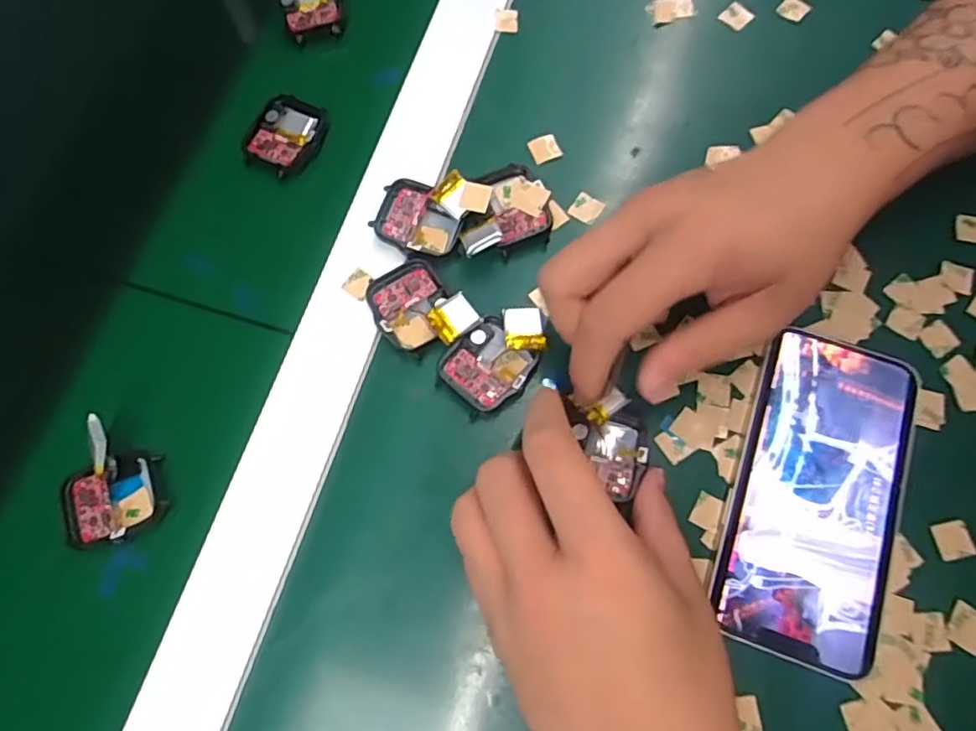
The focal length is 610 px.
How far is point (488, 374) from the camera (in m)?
0.285
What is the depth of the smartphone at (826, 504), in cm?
27.6
